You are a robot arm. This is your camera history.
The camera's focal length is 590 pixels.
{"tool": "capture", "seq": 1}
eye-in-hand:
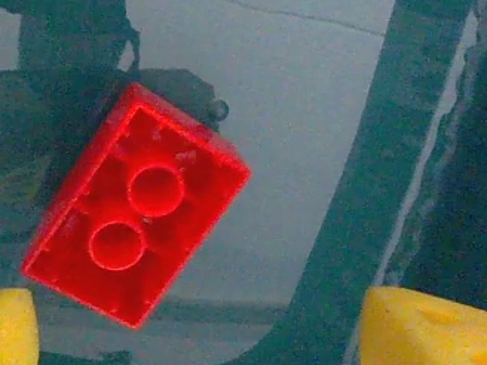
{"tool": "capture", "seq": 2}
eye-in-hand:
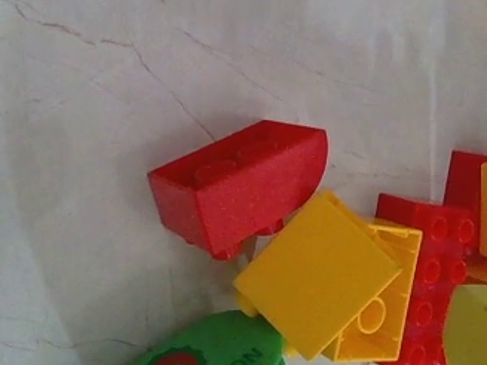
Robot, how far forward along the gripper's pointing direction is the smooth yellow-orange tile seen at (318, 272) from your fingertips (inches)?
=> 2.4 in
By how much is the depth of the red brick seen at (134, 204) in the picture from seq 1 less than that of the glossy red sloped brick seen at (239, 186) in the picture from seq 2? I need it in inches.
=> 1.2 in
